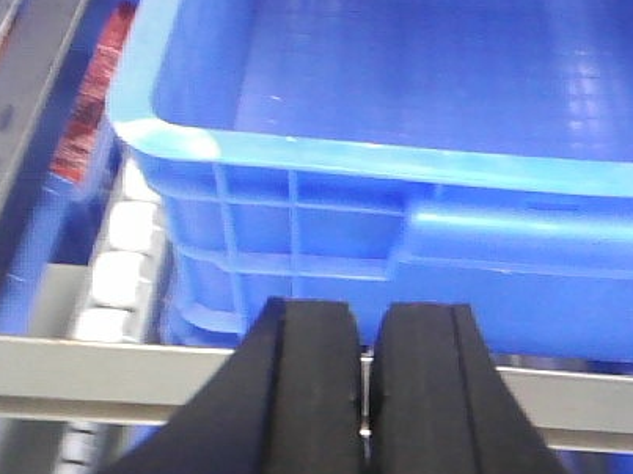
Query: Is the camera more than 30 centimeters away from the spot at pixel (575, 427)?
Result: yes
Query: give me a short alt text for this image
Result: Gripper fingers in front of a blue plastic bin
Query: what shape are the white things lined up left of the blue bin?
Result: Short and rounded, like small rollers
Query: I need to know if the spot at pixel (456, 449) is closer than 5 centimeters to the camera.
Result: no
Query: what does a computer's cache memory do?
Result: It keeps frequently used data close to the processor so it can be reached faster.
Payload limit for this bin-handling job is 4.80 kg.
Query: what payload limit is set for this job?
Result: The payload limit is 4.80 kg.
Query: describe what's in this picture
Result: A blue plastic bin sits behind a pale metal rail, with a row of white roller-like pieces to its left and dark gripper fingers in the foreground.
